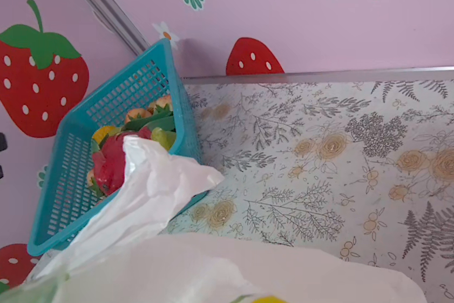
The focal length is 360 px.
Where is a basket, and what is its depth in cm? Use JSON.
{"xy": [68, 204], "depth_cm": 58.3}
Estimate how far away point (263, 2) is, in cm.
54.4
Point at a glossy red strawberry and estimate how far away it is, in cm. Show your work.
Location: (35, 67)
Edge pixels: (1, 102), (70, 42)
Span in the image = sqrt((70 - 1)^2 + (102 - 42)^2) = 91 px
Physical span: about 16.4 cm
Depth = focal length * physical span / span in the image = 360 * 16.4 / 91 = 64.9 cm
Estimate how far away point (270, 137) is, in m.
0.535
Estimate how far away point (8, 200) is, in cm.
68.1
